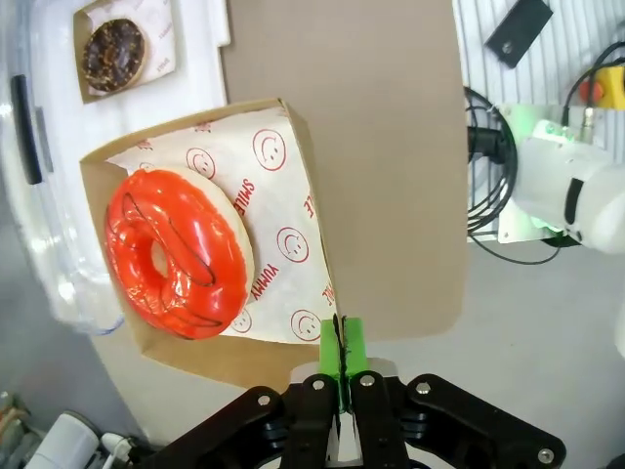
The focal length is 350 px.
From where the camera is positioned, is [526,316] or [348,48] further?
[526,316]

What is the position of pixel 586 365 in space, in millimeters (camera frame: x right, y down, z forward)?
(1503, 690, 1429)

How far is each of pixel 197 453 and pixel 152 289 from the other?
3.99 inches

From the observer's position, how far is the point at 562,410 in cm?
157.6

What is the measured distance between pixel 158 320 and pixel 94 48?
14.58 inches

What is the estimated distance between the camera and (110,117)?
388 millimetres

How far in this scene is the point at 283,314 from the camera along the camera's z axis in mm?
182

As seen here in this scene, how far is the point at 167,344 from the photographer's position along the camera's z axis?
8.41 inches

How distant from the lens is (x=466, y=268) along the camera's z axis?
445mm

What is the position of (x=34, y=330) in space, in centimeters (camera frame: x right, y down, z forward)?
(-188.5, 61.8, 182.3)

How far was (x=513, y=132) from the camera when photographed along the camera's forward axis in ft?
1.57

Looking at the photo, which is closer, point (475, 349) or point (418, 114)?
point (418, 114)

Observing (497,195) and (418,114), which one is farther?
(497,195)

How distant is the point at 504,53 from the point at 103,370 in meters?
2.43

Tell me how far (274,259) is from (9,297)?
8.572ft

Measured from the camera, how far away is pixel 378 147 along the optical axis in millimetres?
392

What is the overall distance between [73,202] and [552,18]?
81.9 cm

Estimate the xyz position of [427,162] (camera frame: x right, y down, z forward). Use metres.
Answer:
(0.136, -0.091, 0.395)

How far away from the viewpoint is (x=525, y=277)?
1195 mm

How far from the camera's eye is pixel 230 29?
0.35 metres

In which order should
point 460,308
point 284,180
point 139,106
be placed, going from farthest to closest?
point 460,308 > point 139,106 > point 284,180

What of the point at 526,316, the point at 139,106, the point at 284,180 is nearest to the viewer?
the point at 284,180

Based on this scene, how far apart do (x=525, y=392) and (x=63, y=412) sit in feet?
10.81
